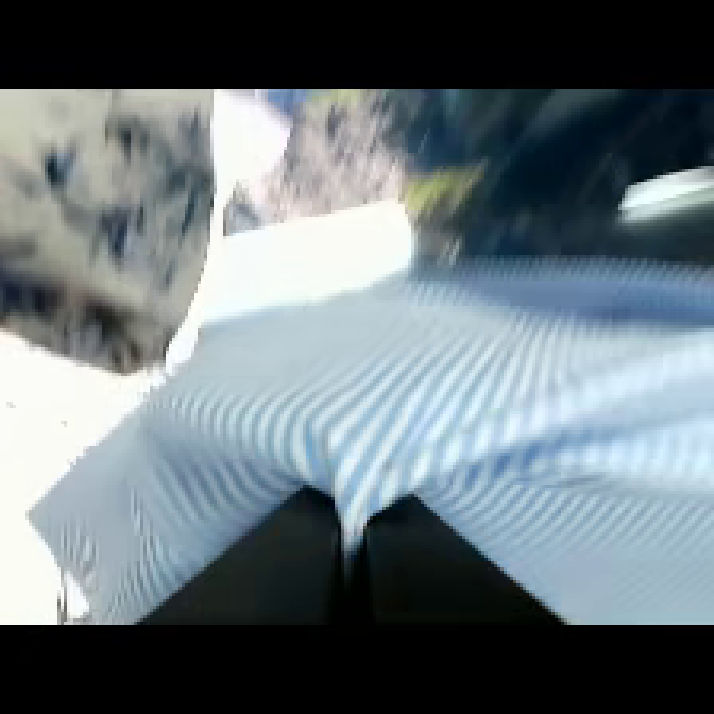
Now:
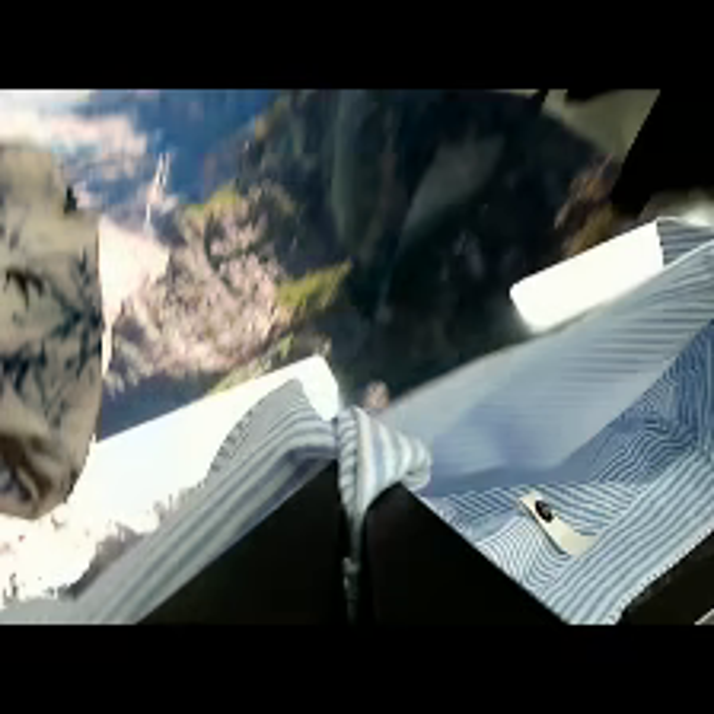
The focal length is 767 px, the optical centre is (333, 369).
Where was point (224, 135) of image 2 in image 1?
out of view
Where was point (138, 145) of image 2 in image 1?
out of view
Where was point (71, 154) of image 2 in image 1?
out of view
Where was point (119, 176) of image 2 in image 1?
out of view
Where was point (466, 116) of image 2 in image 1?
out of view
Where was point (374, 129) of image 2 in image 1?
out of view
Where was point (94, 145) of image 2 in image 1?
out of view
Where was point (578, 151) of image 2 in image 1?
out of view
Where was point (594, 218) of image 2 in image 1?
out of view
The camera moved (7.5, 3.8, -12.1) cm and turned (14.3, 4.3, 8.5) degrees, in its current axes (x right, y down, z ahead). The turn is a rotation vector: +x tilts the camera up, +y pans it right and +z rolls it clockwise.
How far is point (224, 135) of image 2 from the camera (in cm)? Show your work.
Match in image 1: out of view, so can't triangulate
Depth ≈ 82.5 cm
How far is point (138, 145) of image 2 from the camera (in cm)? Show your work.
Match in image 1: out of view, so can't triangulate
Depth ≈ 79.1 cm
